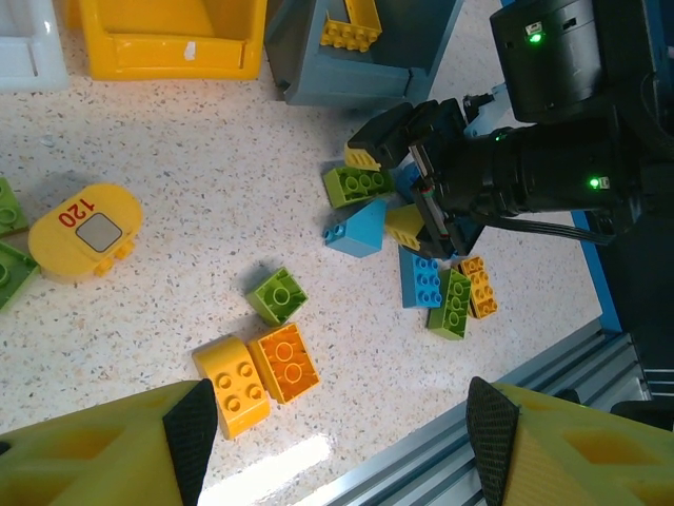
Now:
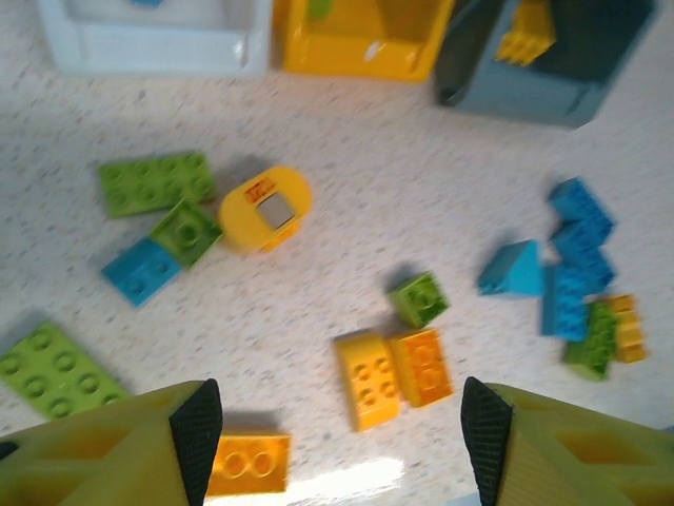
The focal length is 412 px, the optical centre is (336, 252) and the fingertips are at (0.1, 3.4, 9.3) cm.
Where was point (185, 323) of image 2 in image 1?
[12, 369]
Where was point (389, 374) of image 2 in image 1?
[252, 376]
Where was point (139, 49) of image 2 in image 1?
out of view
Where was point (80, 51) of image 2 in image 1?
out of view
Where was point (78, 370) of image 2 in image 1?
out of view
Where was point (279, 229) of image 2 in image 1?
[107, 250]
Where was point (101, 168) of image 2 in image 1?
out of view
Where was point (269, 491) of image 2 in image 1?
out of view
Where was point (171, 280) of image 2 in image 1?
out of view
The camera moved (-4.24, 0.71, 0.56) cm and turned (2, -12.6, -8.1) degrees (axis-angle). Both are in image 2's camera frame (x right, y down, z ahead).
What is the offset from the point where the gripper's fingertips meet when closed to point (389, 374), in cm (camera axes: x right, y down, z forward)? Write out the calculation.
Same point in image 1: (252, 376)
Lens distortion: small
Corrected for the turn = (252, 376) rotated by (-2, 12.6, 8.1) degrees = (326, 382)
Parallax in x = 326 - 389 = -63 px
Pixels from centre = 326 - 336 = -10 px
Depth = (focal length * move right - pixels from centre * move ahead) / parallax = (412 * (-4.24) - (-10) * 0.56) / (-63) = (-1746.88 - (-5.6)) / (-63) = -1741.28 / (-63) = 27.6 cm
Right of the camera = (x - centre x) * depth / focal length = (389 - 336) * 27.6 / 412 = 3.6 cm
Down from the camera = (y - centre y) * depth / focal length = (374 - 252) * 27.6 / 412 = 8.2 cm
Offset = (right, down, depth) - fingertips = (3.6, 8.2, 27.6) - (0.1, 3.4, 9.3) = (3.5, 4.8, 18.3) cm
Between the fingers? no
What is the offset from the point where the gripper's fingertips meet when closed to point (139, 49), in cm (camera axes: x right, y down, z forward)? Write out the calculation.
Same point in image 1: out of view, so can't triangulate
Depth ~ 23.2 cm
Right of the camera ~ -11.3 cm
Down from the camera ~ -11.6 cm
Offset = (right, down, depth) - fingertips = (-11.3, -11.6, 23.2) - (0.1, 3.4, 9.3) = (-11.4, -15.0, 13.9) cm
Between the fingers? no
